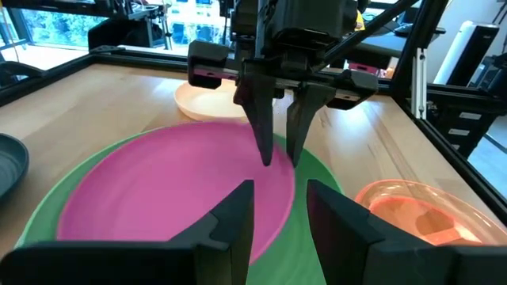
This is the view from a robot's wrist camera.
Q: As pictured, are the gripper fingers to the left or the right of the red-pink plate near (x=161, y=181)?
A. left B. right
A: B. right
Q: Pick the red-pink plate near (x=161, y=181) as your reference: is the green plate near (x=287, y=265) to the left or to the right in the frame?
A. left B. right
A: B. right
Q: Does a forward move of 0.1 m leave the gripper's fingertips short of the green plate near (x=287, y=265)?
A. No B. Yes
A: A. No
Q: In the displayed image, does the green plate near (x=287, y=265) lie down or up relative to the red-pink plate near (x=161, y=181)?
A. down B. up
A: A. down
